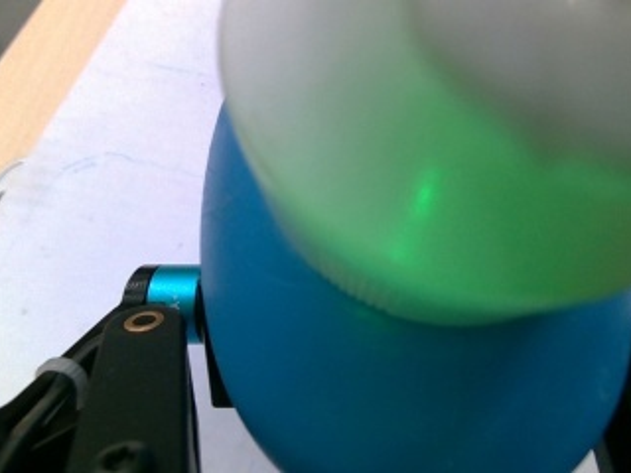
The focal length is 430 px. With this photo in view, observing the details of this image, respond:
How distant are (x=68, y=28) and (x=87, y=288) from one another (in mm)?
233

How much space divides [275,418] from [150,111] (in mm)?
264

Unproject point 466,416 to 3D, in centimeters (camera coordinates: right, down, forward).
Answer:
(2.2, 2.7, 6.2)

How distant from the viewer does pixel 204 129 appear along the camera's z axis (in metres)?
0.276

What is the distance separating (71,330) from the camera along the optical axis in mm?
233

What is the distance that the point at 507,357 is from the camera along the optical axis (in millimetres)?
65

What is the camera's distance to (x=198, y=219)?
0.252 meters

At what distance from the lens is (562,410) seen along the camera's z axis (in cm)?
6.3

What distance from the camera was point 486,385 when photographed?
0.064m

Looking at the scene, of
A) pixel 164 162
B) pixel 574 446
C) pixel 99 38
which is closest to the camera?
pixel 574 446

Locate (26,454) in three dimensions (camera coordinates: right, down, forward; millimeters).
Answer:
(-42, 32, 63)

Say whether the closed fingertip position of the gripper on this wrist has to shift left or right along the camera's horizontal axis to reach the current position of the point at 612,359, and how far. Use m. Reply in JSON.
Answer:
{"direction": "right", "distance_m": 0.032}

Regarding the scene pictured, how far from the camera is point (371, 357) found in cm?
6.7

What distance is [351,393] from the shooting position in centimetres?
6.6

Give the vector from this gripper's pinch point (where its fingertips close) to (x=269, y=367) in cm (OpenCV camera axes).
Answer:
(-2.3, 1.5, -4.0)

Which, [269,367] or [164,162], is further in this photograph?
[164,162]

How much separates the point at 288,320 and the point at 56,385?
0.039 m

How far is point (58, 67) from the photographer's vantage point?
0.332m

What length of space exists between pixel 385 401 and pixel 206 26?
0.316 metres

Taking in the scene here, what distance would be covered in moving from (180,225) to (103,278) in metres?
0.051

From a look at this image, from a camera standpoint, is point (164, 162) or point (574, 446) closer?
point (574, 446)

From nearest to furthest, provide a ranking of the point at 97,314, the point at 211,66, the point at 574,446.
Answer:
the point at 574,446, the point at 97,314, the point at 211,66

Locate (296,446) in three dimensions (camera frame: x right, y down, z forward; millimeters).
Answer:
(-3, 33, 67)

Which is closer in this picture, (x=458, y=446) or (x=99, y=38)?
(x=458, y=446)

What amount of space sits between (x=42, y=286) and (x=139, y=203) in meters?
0.069

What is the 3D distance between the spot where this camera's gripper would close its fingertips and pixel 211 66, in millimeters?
238

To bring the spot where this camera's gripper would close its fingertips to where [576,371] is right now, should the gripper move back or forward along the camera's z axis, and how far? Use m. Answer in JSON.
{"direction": "back", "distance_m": 0.048}
